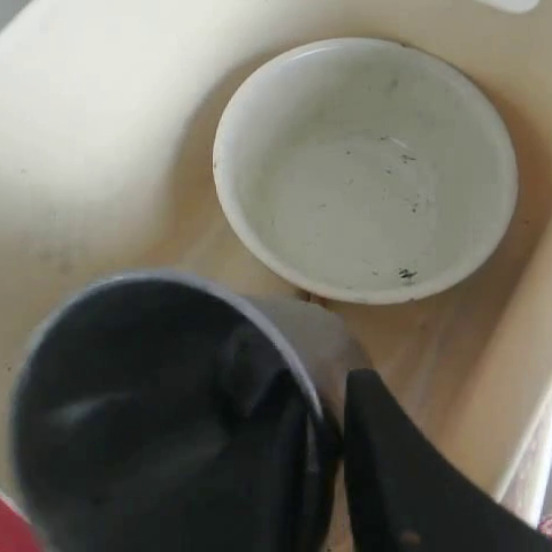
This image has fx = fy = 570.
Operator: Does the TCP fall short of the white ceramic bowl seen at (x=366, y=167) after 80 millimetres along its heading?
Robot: yes
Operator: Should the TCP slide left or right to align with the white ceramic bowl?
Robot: right
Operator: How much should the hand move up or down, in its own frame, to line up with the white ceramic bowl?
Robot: 14 millimetres up
